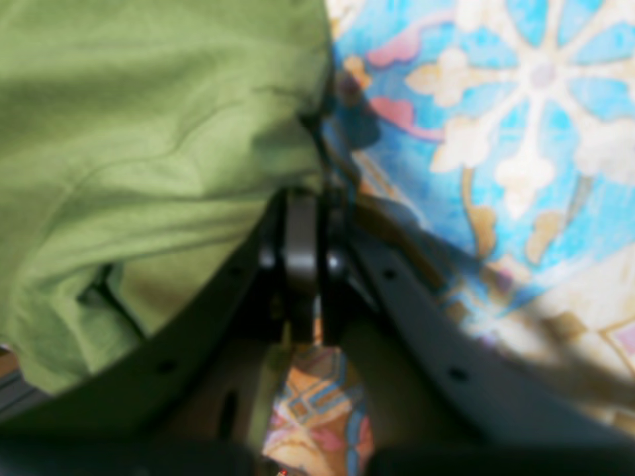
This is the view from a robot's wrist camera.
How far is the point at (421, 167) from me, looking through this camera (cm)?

It's 9.8 cm away.

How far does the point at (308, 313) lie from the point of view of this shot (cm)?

Close to 9.2 cm.

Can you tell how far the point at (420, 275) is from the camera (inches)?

4.2 in.

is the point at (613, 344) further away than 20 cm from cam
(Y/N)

N

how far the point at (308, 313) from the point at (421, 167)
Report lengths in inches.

1.9 in

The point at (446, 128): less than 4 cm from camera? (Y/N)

N

